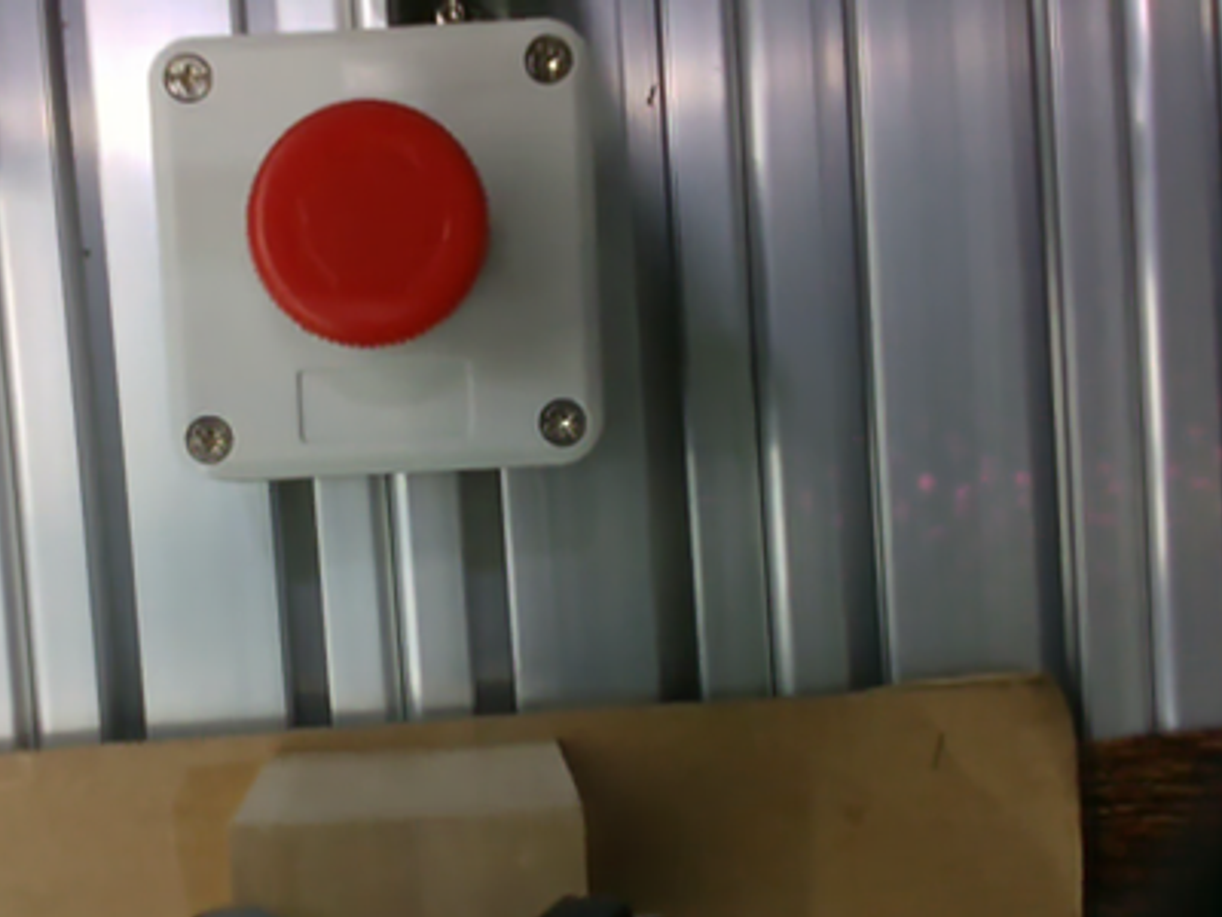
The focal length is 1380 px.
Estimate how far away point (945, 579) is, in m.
0.290
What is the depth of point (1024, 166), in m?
0.285
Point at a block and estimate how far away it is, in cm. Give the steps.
Location: (404, 832)
Edges: (234, 871), (585, 849)
Apparent size = sqrt((585 - 234)^2 + (871 - 849)^2) = 352 px
Physical size ≈ 5.3 cm
Distance = focal length * physical size / apparent size = 1380 * 5.3 / 352 = 20.8 cm
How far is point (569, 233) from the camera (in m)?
0.216
